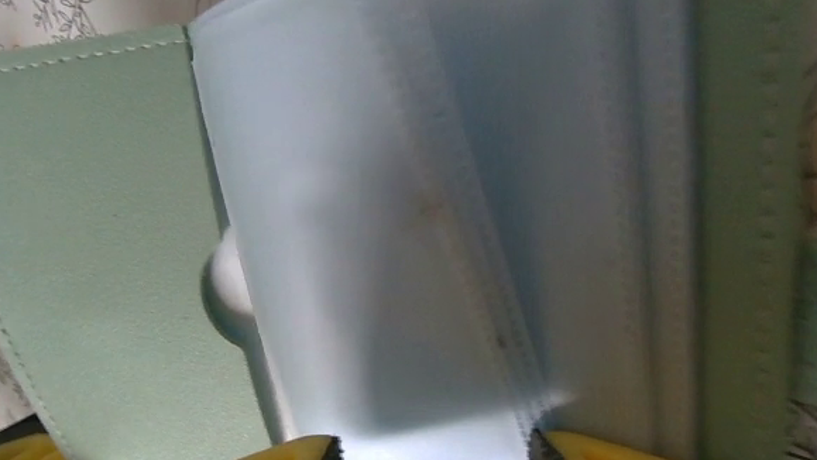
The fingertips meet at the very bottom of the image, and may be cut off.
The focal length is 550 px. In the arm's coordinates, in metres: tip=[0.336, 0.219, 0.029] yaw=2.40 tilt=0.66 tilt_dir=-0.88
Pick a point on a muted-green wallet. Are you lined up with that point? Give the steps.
Muted-green wallet: at (99, 212)
Going straight down, the gripper lands at: (476, 421)
Gap right in the picture: about -0.074 m
Gap up in the picture: about 0.035 m
Picture right, in the arm's axes = (cos(yaw), sin(yaw)) = (cos(2.40), sin(2.40)) = (-0.737, 0.675)
Picture up, in the arm's axes = (-sin(yaw), cos(yaw)) = (-0.675, -0.737)
Move = gap right * picture right + gap up * picture up = -0.074 * (-0.737, 0.675) + 0.035 * (-0.675, -0.737) = (0.031, -0.076) m
Goal = tip + move = (0.336, 0.219) + (0.031, -0.076) = (0.367, 0.143) m
Distance to move = sqrt(0.031^2 + (-0.076)^2) = 0.082 m
Lined up (within 0.02 m)? 0.082 >= 0.02, so no
